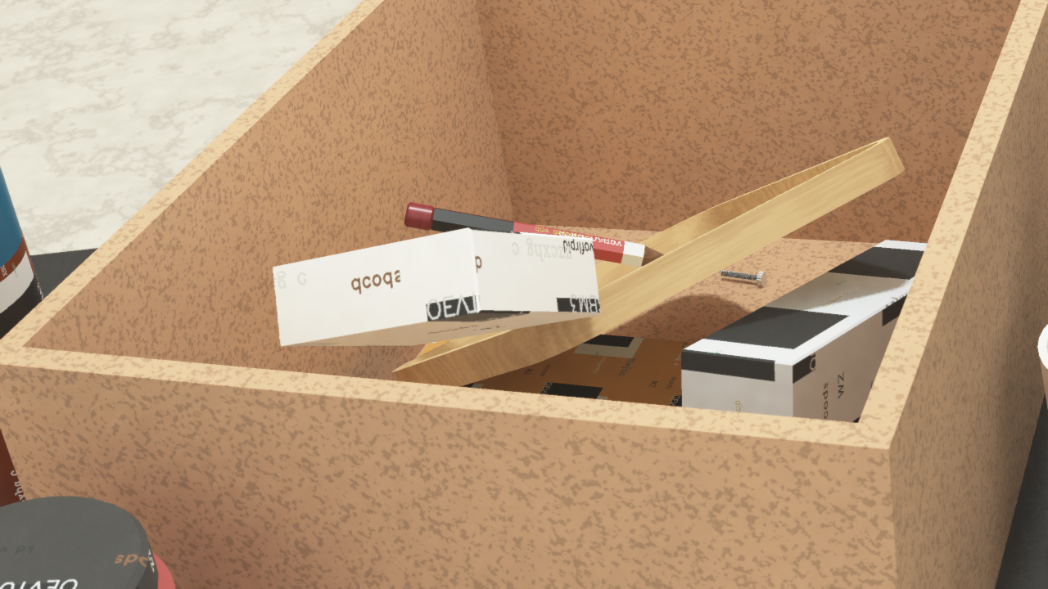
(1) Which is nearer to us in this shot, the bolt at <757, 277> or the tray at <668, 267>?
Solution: That would be the tray.
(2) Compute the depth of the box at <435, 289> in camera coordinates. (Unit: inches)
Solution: 23.7 in.
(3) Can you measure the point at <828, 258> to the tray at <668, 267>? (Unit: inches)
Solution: Around 10.0 in, point to point.
